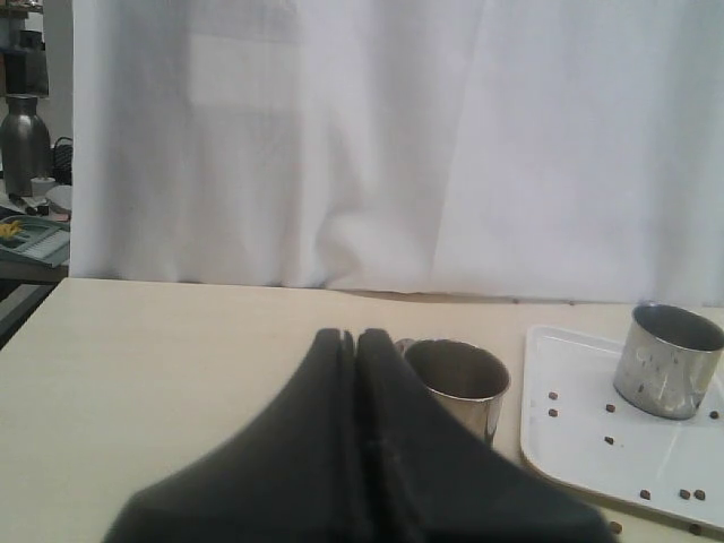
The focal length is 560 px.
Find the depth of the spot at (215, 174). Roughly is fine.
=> 25 inches
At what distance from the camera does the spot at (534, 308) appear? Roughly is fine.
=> 28 inches
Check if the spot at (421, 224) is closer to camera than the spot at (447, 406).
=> Nope
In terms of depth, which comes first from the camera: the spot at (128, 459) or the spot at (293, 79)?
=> The spot at (128, 459)
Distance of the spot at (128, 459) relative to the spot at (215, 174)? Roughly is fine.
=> 13 inches
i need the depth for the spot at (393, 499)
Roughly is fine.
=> 2 inches
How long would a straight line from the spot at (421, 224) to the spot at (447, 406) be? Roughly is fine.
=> 12 inches
